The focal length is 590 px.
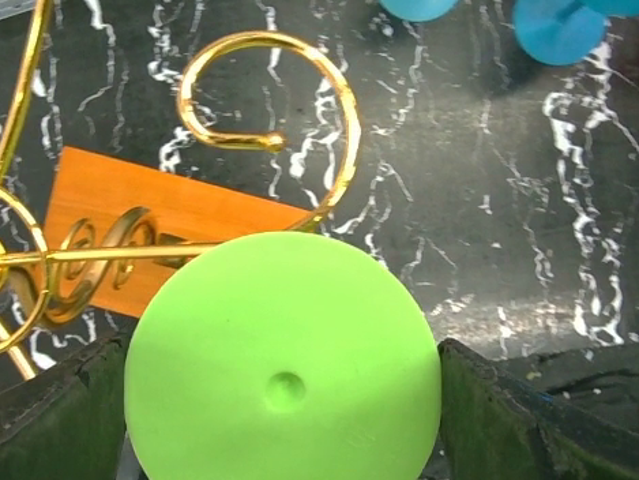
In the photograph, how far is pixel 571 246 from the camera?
502mm

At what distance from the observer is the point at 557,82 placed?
49.9cm

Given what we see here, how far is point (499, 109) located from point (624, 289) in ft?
0.606

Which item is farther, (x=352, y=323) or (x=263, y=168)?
(x=263, y=168)

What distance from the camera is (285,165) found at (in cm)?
49.2

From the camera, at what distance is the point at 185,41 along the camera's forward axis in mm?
487

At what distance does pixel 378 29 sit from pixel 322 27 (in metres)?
0.045

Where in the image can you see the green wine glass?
[281, 389]

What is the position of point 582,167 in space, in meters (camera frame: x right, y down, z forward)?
(0.217, -0.060, 0.501)

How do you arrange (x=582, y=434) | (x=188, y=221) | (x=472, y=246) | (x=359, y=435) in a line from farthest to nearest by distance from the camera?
(x=472, y=246) > (x=188, y=221) > (x=359, y=435) > (x=582, y=434)

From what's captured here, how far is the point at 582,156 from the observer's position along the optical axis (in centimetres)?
50.1

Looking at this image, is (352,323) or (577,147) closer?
(352,323)

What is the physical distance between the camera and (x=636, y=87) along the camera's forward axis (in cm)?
50.1

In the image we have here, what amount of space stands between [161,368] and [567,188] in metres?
0.447

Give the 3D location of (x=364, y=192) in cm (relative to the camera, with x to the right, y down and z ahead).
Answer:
(3.7, -3.8, 49.5)

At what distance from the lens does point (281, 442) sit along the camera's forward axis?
133 millimetres

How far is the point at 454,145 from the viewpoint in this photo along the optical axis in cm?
49.7

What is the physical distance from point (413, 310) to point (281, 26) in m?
0.405
